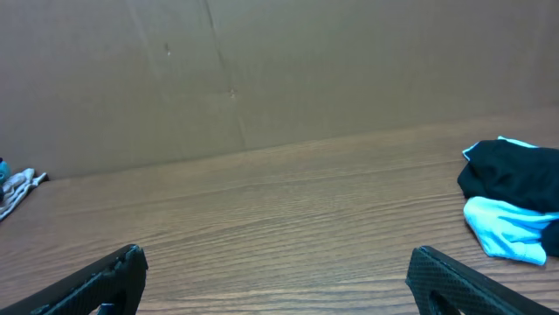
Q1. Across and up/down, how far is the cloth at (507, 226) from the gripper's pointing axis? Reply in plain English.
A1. Go 0.238 metres right and 0.115 metres down.

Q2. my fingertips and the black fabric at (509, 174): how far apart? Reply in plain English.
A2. I'd put it at 0.367 metres.

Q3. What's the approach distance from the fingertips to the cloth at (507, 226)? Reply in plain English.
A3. About 0.165 metres, forward only.

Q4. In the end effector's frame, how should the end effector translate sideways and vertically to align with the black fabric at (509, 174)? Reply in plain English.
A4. It's 0.276 metres right and 0.088 metres down.

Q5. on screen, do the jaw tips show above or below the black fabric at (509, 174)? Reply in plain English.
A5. In the image, the jaw tips are below the black fabric at (509, 174).

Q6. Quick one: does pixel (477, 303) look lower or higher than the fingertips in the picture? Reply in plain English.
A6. Pixel (477, 303) is lower in the picture.

